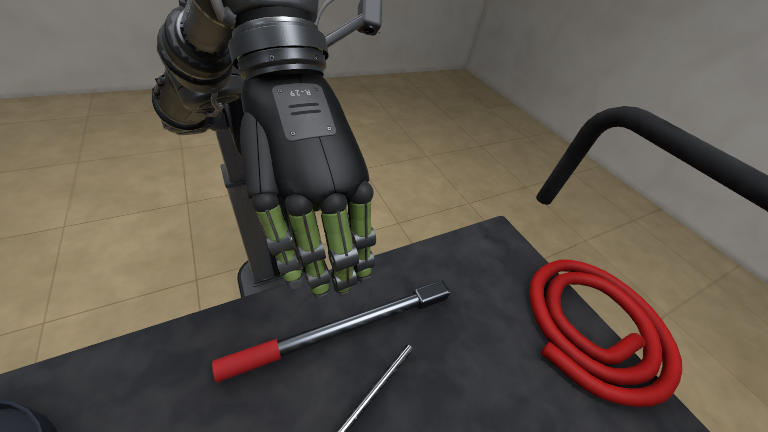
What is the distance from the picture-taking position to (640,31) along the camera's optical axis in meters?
2.46

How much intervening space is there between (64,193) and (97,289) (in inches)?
32.08

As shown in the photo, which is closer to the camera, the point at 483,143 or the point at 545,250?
the point at 545,250

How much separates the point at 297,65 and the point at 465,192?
2.31 m

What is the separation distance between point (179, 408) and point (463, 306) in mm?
424

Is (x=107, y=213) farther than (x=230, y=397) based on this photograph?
Yes

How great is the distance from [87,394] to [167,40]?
1.396 ft

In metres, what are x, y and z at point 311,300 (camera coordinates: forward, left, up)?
(0.507, 0.117, -0.136)

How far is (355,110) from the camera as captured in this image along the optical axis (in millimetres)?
3052

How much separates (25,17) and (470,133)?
11.512 feet

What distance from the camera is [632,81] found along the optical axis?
2.58m

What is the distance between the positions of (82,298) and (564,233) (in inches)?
111.47

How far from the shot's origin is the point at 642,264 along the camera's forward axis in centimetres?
213.7

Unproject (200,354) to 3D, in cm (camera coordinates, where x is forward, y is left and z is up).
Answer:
(43.0, 25.2, -19.0)

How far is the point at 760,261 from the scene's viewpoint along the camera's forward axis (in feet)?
7.13

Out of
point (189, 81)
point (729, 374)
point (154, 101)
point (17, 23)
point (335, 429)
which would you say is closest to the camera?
point (189, 81)

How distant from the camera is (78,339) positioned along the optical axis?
135.8 cm

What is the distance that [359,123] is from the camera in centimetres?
289.6

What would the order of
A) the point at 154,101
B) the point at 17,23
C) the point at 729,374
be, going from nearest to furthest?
the point at 154,101, the point at 729,374, the point at 17,23

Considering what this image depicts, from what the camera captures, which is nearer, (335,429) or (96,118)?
(335,429)

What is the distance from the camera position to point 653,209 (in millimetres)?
2594

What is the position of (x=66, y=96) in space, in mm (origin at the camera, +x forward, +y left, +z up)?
(2566, 2597, 977)

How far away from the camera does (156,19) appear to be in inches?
98.84
